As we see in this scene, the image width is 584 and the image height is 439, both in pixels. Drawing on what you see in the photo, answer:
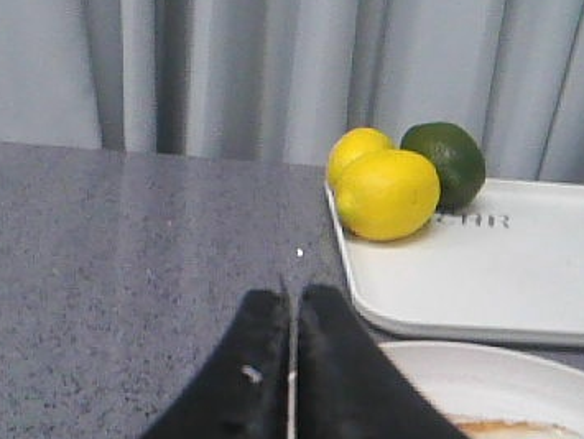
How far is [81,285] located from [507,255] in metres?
0.289

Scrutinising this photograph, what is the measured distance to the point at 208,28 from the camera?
711mm

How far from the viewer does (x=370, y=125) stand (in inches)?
30.46

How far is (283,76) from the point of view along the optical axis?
750mm

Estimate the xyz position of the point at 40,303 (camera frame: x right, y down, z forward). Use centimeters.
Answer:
(-14.1, 4.7, 46.0)

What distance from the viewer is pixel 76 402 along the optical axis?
0.376 metres

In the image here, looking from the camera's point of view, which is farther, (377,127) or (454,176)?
(377,127)

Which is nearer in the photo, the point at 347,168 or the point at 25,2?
the point at 347,168

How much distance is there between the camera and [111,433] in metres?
0.358

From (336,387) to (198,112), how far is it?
671mm

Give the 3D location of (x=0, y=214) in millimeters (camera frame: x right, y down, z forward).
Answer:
(-206, -4, 574)

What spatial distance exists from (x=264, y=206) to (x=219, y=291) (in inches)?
5.99

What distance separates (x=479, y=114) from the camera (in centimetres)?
73.3

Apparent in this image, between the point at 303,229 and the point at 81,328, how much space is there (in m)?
0.200

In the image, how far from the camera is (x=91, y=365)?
40.5cm

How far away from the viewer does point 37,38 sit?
69.5cm

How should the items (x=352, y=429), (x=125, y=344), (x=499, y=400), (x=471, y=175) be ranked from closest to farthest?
(x=352, y=429)
(x=499, y=400)
(x=125, y=344)
(x=471, y=175)

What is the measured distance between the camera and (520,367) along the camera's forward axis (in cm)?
38.8

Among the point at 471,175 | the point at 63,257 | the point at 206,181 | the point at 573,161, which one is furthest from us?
the point at 573,161

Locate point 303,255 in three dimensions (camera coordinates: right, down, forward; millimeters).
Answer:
(8, 24, 547)

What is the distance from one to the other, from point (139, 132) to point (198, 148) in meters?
0.057

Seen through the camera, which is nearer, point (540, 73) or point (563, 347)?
point (563, 347)

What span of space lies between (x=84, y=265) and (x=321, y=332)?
427 millimetres
